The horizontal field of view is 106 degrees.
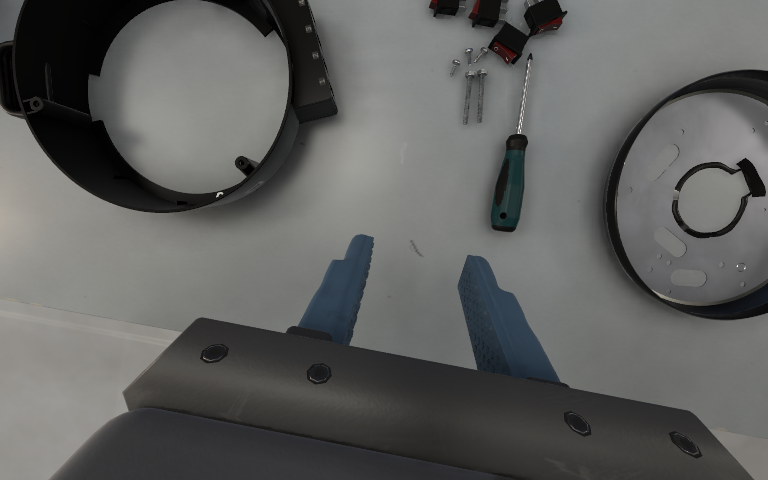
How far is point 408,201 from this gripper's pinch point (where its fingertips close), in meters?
0.157

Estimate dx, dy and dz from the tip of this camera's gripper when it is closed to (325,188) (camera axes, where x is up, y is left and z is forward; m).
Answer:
(0.064, 0.077, 0.146)

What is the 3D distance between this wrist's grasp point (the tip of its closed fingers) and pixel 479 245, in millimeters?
174

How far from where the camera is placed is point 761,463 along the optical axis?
1.144 metres

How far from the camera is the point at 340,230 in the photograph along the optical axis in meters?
0.301

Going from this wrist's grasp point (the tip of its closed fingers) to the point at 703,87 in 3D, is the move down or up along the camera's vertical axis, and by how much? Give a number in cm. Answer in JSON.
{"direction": "up", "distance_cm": 16.3}

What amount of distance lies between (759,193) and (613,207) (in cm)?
16.7

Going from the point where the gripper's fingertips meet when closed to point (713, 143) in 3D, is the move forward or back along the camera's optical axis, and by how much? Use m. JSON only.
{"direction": "forward", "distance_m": 0.146}

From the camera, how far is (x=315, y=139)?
293 millimetres

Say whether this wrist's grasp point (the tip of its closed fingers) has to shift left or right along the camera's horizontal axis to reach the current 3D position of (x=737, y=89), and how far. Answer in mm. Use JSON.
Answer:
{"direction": "right", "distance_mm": 337}

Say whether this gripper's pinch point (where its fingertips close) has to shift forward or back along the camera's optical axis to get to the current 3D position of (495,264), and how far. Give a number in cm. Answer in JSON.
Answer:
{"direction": "forward", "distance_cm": 15.4}

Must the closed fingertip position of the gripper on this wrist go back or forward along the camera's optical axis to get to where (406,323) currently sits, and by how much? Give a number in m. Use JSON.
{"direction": "forward", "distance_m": 0.159}

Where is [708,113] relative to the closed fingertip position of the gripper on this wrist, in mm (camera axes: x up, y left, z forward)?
(140, -312, 143)

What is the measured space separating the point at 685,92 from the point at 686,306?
0.218m

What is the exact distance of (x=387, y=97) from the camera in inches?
11.45

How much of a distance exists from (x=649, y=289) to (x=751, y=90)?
22.5 centimetres

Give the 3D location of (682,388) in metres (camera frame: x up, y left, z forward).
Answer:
(-0.163, -0.328, 0.319)

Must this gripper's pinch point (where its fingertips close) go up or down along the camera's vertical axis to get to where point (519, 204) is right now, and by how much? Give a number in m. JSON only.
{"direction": "up", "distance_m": 0.045}

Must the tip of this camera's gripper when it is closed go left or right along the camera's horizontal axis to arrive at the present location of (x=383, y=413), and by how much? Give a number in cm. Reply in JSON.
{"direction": "left", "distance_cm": 1.7}

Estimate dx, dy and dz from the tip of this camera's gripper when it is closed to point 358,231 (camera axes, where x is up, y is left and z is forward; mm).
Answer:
(20, 43, 150)
